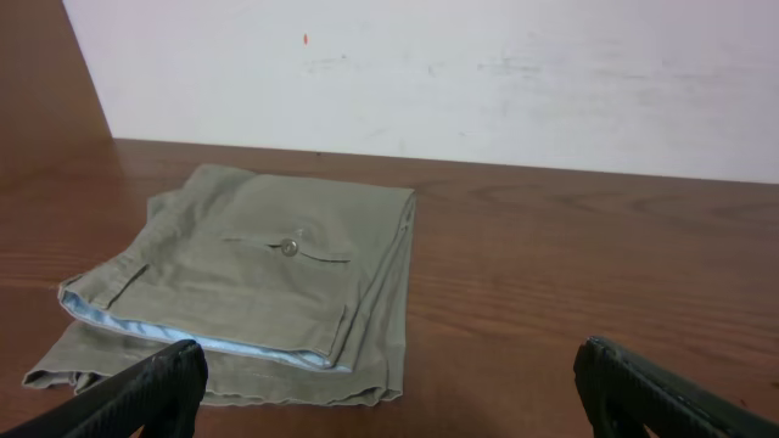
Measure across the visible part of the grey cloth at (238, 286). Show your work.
Actual size ≈ 25.2 cm
Endpoints: (87, 272), (405, 303)
Size in pixels = √((405 - 87)² + (303 - 272)²) = 320 px
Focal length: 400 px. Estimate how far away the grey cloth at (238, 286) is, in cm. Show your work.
Distance = focal length · actual size / size in pixels = 400 · 25.2 / 320 = 31.5 cm
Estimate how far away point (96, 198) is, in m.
0.481
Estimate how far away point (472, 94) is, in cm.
54.6
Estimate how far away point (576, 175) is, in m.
0.579
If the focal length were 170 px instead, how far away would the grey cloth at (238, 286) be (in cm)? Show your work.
Distance = focal length · actual size / size in pixels = 170 · 25.2 / 320 = 13.4 cm
